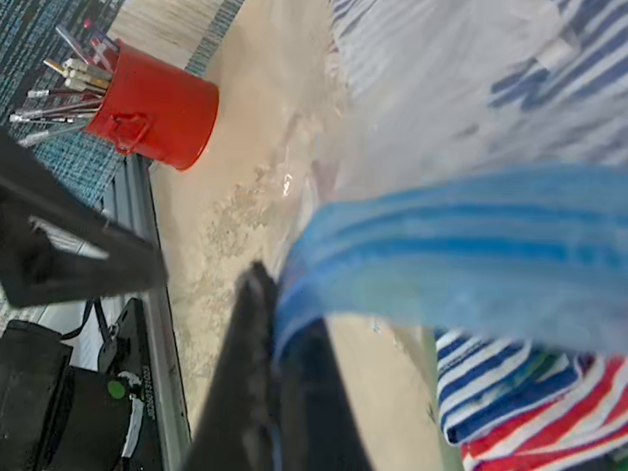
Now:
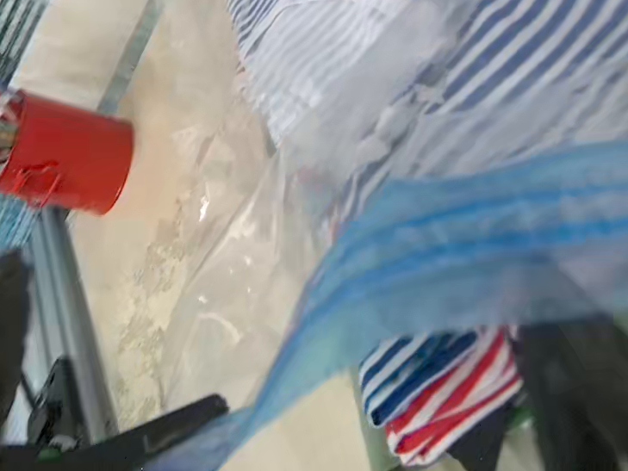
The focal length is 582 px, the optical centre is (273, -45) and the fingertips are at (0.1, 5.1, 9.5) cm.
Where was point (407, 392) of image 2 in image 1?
[491, 417]
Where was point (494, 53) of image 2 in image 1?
[622, 67]
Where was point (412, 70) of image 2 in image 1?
[520, 72]
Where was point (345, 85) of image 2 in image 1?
[444, 79]
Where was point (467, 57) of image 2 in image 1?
[587, 65]
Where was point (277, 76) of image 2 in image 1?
[372, 61]
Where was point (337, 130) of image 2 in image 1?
[430, 124]
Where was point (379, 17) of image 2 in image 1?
[490, 13]
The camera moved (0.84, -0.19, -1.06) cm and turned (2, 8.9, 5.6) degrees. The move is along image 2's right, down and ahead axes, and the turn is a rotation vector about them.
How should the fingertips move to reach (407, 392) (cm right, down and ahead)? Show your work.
Same point in image 1: (491, 417)
Lens distortion: small, but non-square pixels can throw off triangulation
Estimated depth ≈ 22.9 cm
Right of the camera ≈ 5.3 cm
Down from the camera ≈ 16.1 cm
From the fingertips = (right, down, depth) - fingertips = (5.3, 16.1, 22.9) - (0.1, 5.1, 9.5) = (5.2, 11.0, 13.4) cm
If I closed now, would that point be between the fingertips? no
